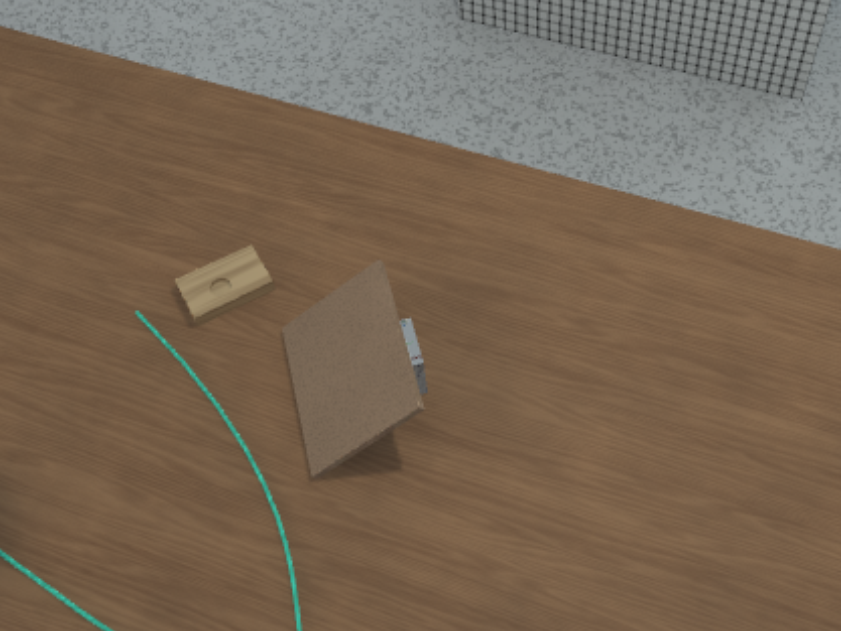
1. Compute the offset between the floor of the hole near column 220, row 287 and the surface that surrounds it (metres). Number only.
0.004
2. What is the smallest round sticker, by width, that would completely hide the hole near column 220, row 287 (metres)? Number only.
0.018
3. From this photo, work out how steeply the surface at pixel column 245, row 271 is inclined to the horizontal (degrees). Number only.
0
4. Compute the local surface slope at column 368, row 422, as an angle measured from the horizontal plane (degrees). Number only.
35
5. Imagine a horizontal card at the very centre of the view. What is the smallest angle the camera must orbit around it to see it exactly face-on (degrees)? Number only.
34
